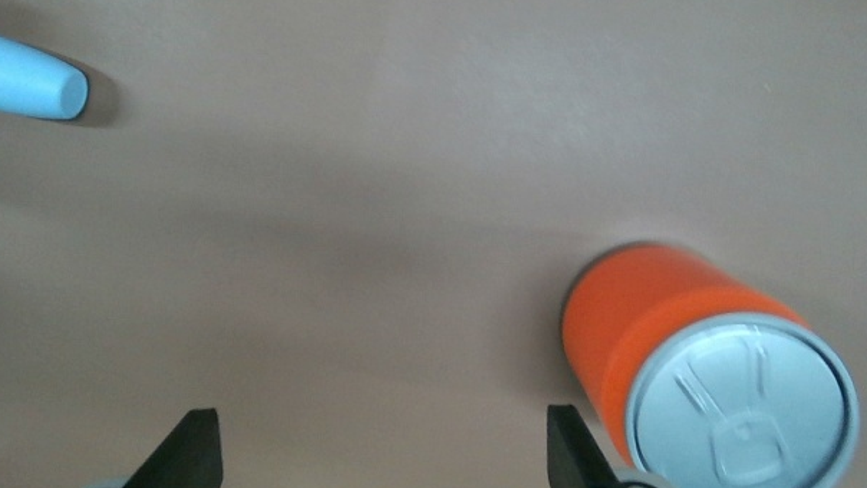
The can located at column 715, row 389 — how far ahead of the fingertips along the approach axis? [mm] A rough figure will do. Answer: 234
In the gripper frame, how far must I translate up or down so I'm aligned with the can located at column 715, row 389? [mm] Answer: 100 down
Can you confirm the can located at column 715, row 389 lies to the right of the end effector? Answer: Yes
